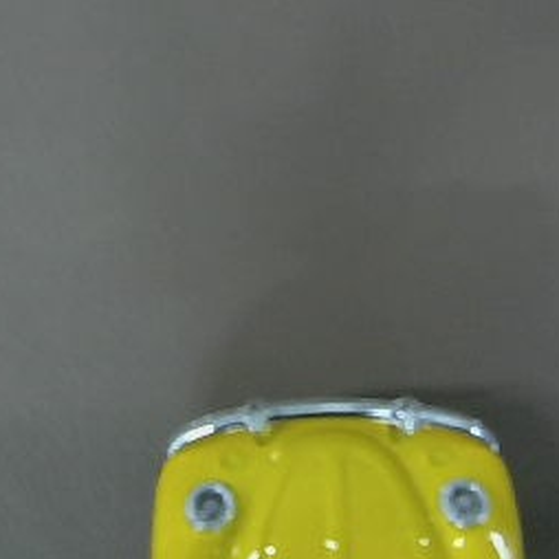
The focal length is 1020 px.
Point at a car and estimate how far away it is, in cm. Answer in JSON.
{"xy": [340, 542], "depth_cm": 12.4}
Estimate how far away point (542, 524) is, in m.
0.17
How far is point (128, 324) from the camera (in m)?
0.16
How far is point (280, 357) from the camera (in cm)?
15.9
